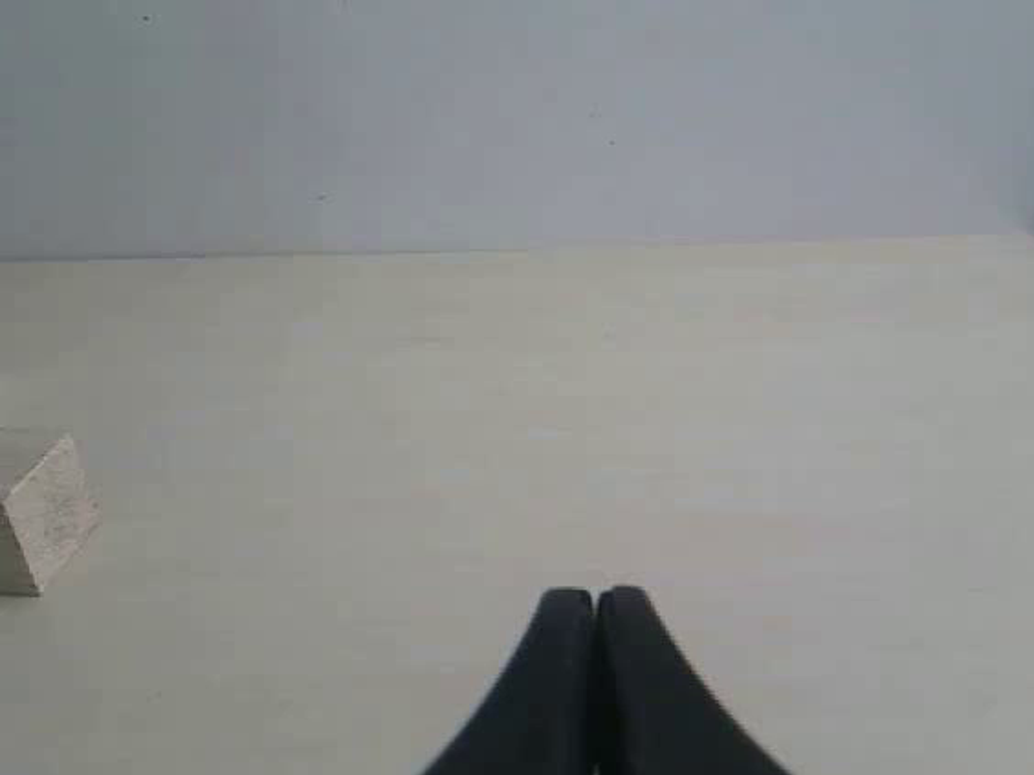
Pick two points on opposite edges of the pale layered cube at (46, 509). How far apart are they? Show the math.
True span: about 6.5 cm
Endpoints: (46, 429), (46, 583)
Span in pixels = 583 - 429 = 154 px
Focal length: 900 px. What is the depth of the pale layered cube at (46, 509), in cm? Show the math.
Depth = focal length * true span / span in pixels = 900 * 6.5 / 154 = 38.0 cm
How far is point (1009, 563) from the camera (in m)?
0.404
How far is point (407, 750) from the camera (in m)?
0.321
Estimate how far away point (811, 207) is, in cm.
69.1
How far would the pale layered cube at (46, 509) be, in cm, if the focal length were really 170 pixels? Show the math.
Depth = focal length * true span / span in pixels = 170 * 6.5 / 154 = 7.2 cm
